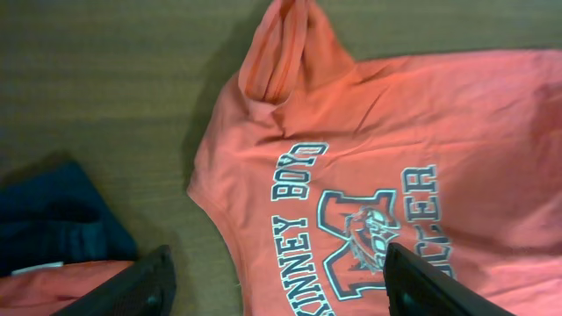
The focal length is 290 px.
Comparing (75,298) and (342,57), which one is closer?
(75,298)

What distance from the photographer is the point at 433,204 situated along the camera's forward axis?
0.386 metres

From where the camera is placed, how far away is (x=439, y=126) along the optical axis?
0.392 m

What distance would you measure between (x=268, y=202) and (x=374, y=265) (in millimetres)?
157

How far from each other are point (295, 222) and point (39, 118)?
31.0 centimetres

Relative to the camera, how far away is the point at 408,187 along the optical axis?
38.1 centimetres

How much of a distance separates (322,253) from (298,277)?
41 millimetres

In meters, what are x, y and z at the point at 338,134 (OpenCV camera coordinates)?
(0.071, -0.030, 0.363)

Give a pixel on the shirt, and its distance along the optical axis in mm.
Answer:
(421,115), 388 mm

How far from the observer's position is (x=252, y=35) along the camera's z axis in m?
0.356

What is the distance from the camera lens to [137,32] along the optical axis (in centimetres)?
33.2

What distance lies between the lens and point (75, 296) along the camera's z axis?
257 millimetres

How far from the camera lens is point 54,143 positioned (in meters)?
0.311

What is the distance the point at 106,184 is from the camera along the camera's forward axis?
31.8 cm

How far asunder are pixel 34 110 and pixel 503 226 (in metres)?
0.607

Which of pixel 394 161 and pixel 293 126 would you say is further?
pixel 394 161

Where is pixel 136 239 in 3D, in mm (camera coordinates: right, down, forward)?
(-165, 91, 321)
